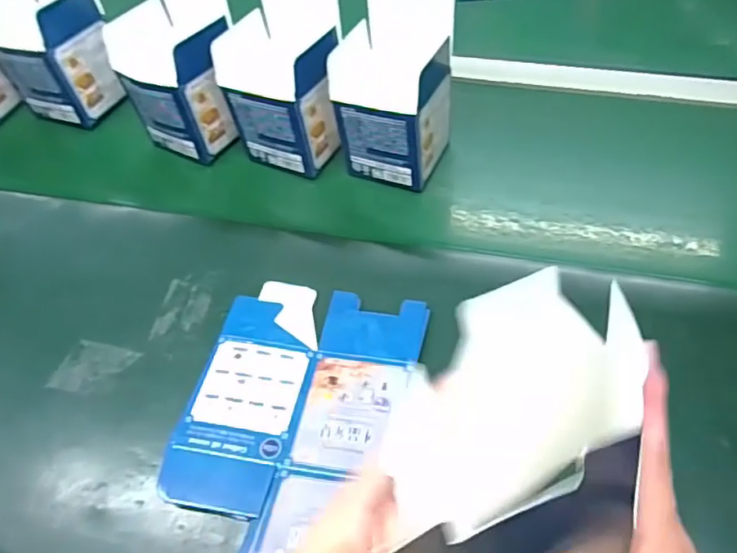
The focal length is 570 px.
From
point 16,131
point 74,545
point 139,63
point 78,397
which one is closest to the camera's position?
point 74,545

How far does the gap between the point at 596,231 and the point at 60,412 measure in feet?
1.53

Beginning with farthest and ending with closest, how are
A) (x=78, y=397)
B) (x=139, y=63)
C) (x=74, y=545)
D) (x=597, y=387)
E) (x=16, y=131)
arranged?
1. (x=16, y=131)
2. (x=139, y=63)
3. (x=78, y=397)
4. (x=74, y=545)
5. (x=597, y=387)

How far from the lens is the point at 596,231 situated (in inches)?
19.57

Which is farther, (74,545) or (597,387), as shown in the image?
(74,545)

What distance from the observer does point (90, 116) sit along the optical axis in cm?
64.5

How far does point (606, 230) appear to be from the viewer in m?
0.50

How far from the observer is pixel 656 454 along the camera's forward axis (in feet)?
0.75

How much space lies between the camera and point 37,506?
1.416ft

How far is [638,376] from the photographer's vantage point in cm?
18.7

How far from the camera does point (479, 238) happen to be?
519 millimetres

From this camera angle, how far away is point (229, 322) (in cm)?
47.8

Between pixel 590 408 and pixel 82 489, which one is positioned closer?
pixel 590 408

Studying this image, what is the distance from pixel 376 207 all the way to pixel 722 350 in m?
0.33

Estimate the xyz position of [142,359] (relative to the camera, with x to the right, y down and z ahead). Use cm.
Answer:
(-17.8, 6.5, 48.3)

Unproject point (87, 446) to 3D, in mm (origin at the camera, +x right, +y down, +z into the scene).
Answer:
(-205, 125, 452)

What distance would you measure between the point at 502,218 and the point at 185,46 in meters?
0.32

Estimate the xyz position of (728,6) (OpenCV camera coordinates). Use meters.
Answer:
(0.504, -0.379, 0.726)

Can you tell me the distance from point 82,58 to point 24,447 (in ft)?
1.26

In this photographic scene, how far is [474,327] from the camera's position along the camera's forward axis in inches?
8.34

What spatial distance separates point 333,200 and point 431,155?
0.349 feet

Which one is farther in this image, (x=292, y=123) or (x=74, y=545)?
(x=292, y=123)

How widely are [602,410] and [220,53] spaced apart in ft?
1.52
